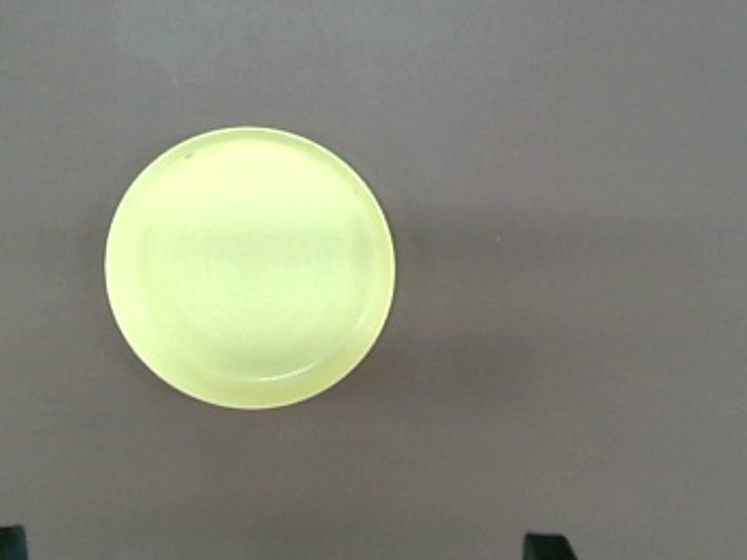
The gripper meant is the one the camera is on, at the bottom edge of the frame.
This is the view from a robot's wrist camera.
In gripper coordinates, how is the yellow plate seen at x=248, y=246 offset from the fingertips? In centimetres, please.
4.4 centimetres to the left, 1.3 centimetres up, 39.4 centimetres forward.

